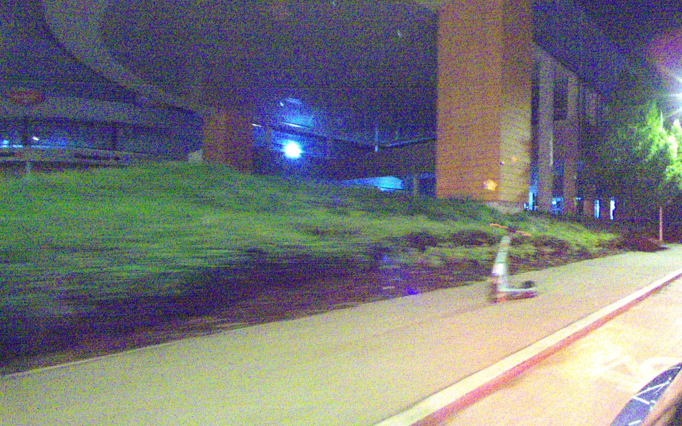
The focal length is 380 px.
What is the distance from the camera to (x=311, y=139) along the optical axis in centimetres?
5909

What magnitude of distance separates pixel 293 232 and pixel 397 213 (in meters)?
6.33

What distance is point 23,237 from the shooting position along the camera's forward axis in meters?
3.49

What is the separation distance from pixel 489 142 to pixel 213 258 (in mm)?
14550

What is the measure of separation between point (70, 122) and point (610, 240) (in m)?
55.7

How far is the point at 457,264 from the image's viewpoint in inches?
329

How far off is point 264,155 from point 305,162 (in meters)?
5.61

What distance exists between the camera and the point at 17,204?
14.1 ft

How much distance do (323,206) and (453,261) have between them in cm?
350

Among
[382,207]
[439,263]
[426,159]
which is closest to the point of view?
[439,263]

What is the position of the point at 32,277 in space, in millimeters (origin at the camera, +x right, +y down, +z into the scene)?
(-2658, 536, 3249)

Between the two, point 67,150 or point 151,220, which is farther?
point 67,150

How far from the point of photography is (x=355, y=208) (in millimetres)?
10603

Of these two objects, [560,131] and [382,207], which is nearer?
[382,207]

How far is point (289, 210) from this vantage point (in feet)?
28.8

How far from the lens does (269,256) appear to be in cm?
544

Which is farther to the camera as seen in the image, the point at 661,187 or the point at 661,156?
the point at 661,156

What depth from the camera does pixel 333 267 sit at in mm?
6651

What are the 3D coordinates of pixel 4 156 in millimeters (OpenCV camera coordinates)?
(-36877, -5927, 41375)

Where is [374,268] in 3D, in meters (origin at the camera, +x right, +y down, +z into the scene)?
(0.64, 1.02, 7.15)

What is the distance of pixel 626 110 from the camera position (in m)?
21.1

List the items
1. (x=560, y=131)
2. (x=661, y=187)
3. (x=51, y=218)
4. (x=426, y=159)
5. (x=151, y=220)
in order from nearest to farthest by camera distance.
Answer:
(x=51, y=218) < (x=151, y=220) < (x=661, y=187) < (x=560, y=131) < (x=426, y=159)

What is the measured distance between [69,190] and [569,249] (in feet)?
45.3
